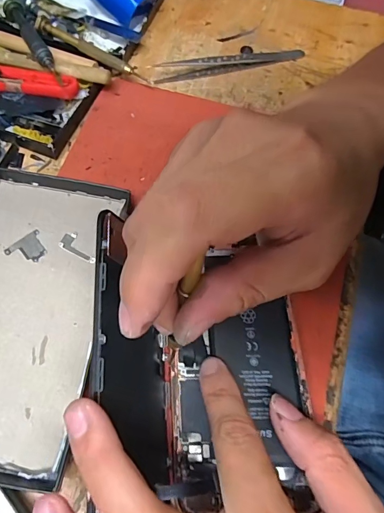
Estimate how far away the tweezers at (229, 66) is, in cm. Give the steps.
Opposite edges: (154, 80), (304, 52)
True size across the line of sight ~ 12.3 cm
Apparent size = sqrt((304 - 154)**2 + (80 - 52)**2) = 153 px
Focal length ~ 400 px
Distance from the camera = focal length * true size / apparent size = 400 * 12.3 / 153 = 32.2 cm
